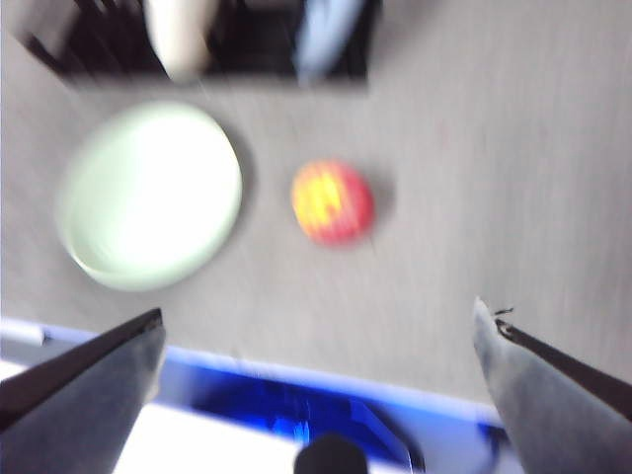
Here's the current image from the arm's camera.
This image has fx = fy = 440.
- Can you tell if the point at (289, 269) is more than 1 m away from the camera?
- no
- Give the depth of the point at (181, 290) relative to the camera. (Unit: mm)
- 443 mm
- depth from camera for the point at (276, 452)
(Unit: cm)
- 39.9 cm
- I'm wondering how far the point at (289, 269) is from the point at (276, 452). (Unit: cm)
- 16.5 cm
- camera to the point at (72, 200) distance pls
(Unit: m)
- 0.478 m
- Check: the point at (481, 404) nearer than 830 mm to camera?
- yes
